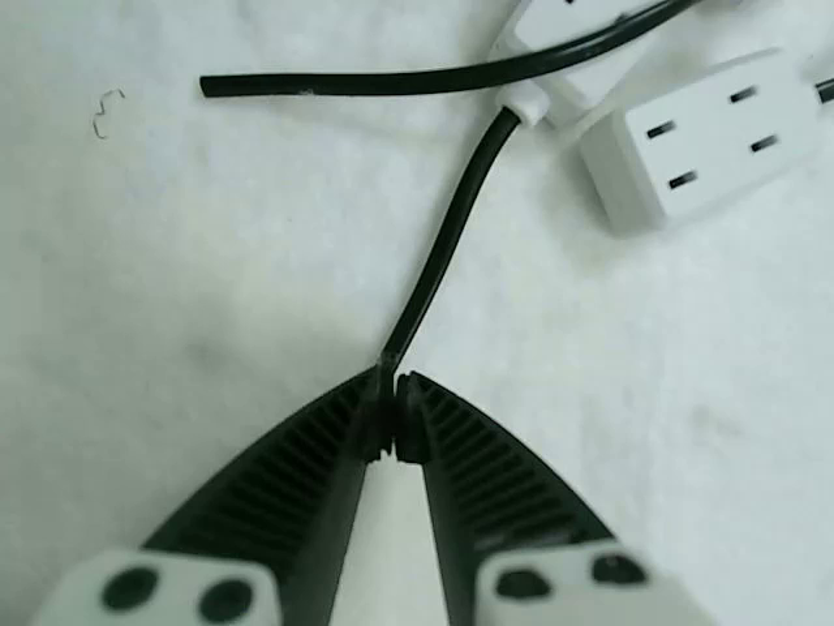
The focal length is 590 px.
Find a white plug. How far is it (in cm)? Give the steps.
Pixel: (667, 157)
Edge pixels: (683, 86), (731, 198)
Apparent size = √((731 - 683)² + (198 - 86)²) = 122 px
True size ≈ 2.6 cm
Depth = focal length · true size / apparent size = 590 · 2.6 / 122 = 12.6 cm
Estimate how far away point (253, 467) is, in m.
0.097
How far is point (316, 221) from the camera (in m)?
0.139
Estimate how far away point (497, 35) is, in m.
0.145
